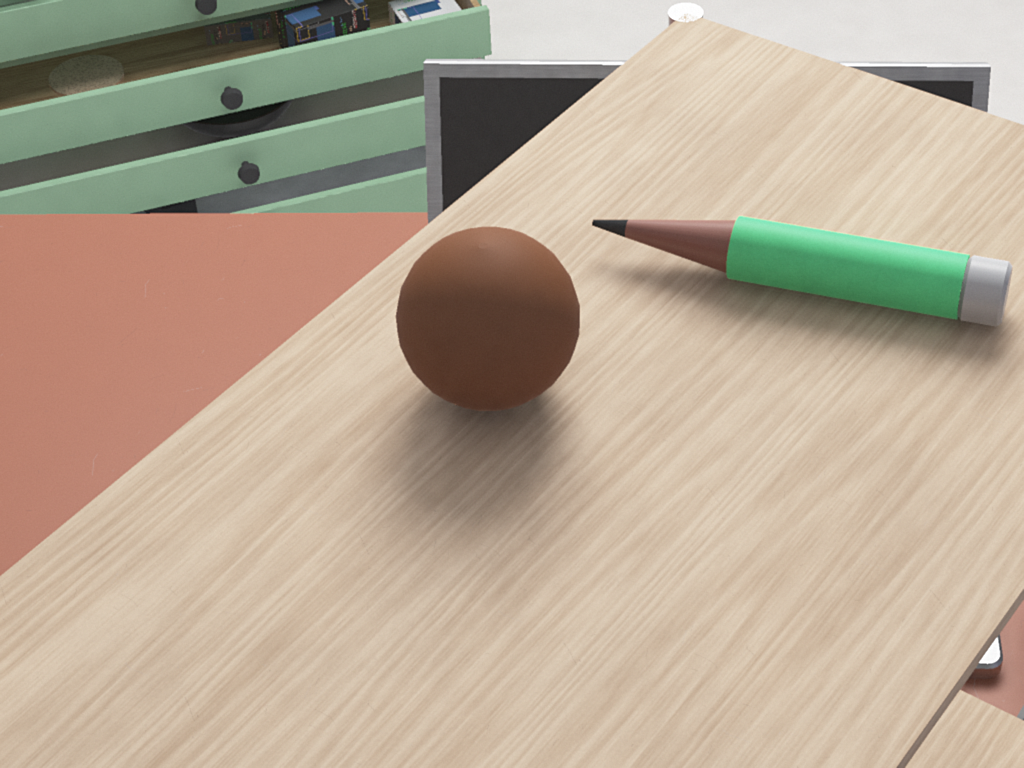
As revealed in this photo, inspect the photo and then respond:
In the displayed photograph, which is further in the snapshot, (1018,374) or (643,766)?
(1018,374)

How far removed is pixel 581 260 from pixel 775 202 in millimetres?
57

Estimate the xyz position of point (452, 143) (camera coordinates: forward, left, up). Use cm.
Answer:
(112.0, 3.4, 13.9)

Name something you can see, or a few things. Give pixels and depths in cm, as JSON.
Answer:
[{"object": "marker", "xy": [834, 264], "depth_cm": 47.4}]

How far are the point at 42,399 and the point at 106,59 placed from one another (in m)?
1.39

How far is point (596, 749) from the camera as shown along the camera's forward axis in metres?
0.38

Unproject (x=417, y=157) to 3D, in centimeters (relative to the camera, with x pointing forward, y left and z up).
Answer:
(260.5, 12.7, 30.4)

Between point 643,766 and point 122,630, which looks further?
point 122,630

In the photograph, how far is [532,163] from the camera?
1.749 ft

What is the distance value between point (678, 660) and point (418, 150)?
7.393ft

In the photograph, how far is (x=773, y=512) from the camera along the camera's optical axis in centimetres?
43.1

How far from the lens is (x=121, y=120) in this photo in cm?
236.1

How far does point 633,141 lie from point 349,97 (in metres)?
2.07

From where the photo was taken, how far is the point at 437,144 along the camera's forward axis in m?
1.12

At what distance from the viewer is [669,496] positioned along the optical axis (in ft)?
1.43

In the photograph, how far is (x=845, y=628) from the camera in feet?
1.33

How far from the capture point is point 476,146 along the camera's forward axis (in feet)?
3.67

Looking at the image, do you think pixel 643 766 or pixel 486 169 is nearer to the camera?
pixel 643 766
